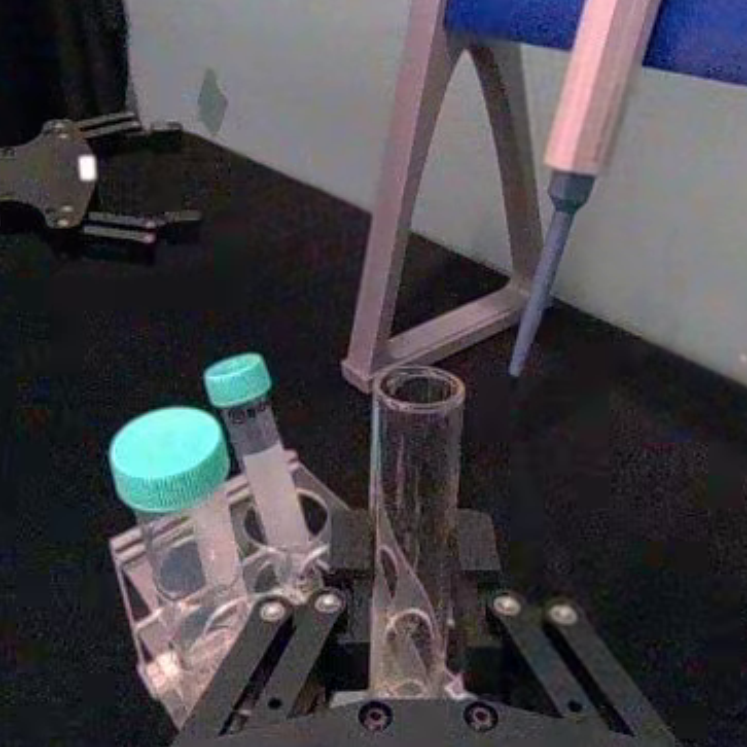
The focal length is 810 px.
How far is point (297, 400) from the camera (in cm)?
48.3
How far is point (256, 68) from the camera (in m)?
0.816
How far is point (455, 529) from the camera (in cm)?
14.9
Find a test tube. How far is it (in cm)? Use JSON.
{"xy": [416, 443], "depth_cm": 14.1}
